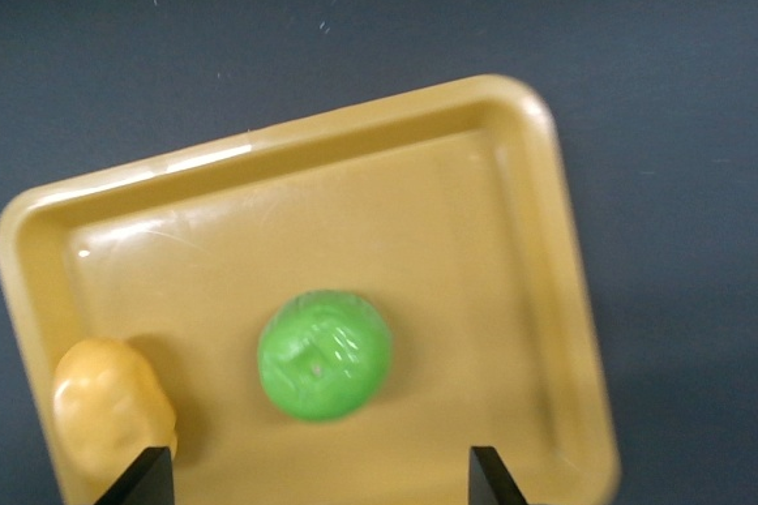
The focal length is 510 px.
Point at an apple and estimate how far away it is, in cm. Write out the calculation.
Position in the image: (324, 355)
Endpoints: (257, 356), (390, 356)
Apparent size = 390 - 257 = 133 px
Physical size ~ 7.2 cm
Depth = focal length * physical size / apparent size = 510 * 7.2 / 133 = 27.6 cm
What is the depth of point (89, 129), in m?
0.313
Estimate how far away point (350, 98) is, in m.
0.306
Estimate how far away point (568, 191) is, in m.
0.306
